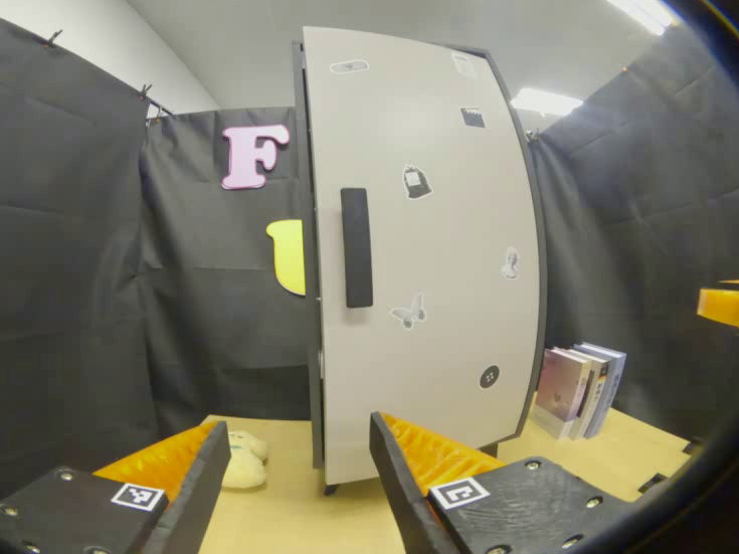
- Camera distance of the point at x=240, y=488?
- 51.3 centimeters
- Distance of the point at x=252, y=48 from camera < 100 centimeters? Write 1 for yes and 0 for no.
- 0
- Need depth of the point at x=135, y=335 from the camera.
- 94.5 centimeters
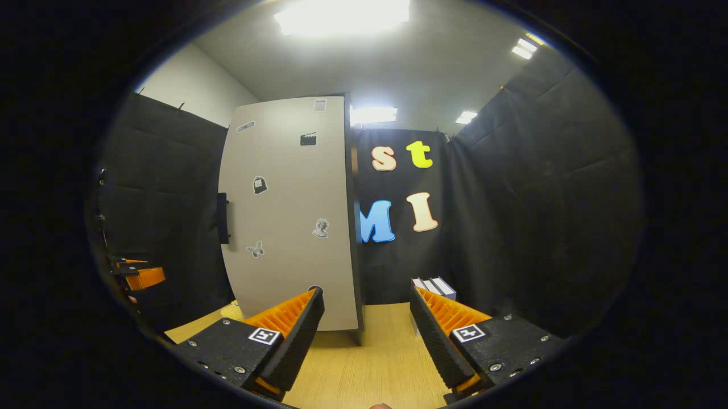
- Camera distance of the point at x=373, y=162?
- 111.0 centimeters
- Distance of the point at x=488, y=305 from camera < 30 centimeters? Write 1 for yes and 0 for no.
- 0
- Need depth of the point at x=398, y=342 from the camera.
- 43.8 centimeters
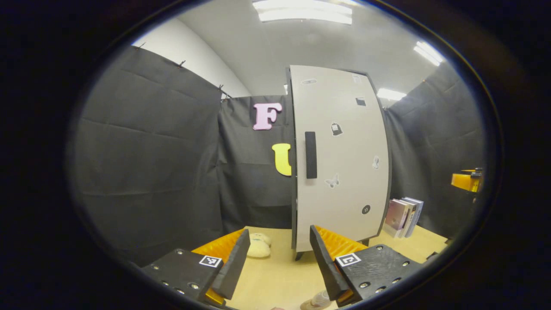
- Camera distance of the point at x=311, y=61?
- 208.2 centimeters
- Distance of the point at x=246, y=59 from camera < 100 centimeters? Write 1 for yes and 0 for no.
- 0
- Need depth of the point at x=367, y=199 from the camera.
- 42.8 centimeters
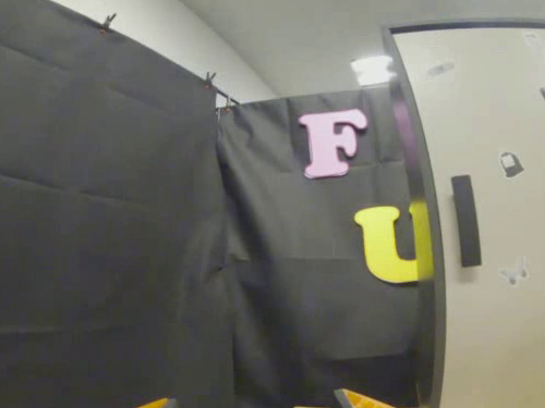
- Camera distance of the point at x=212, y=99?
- 178.6 centimeters
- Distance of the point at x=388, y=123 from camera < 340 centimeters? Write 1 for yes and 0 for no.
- 1
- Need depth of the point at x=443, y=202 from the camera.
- 54.2 centimeters
